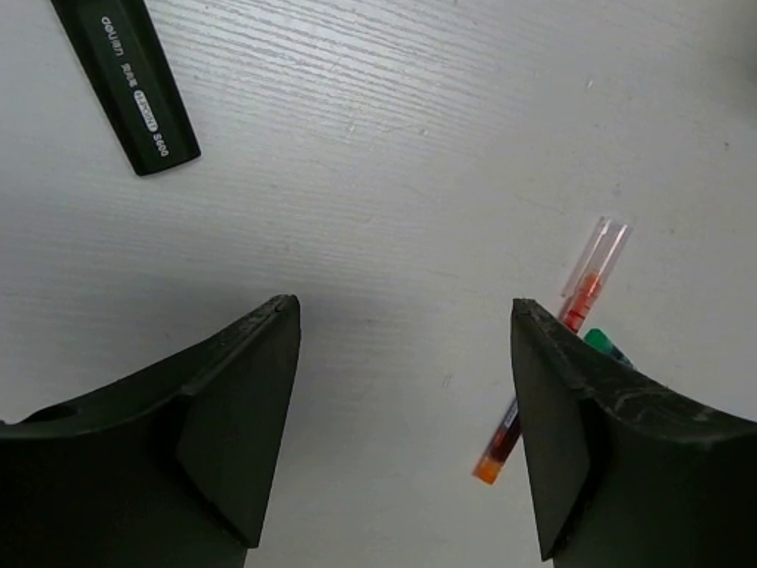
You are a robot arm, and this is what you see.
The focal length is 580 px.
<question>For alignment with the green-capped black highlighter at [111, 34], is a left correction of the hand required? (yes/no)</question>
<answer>Yes</answer>
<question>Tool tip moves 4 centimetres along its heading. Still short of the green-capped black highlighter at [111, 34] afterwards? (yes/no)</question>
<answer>Yes</answer>
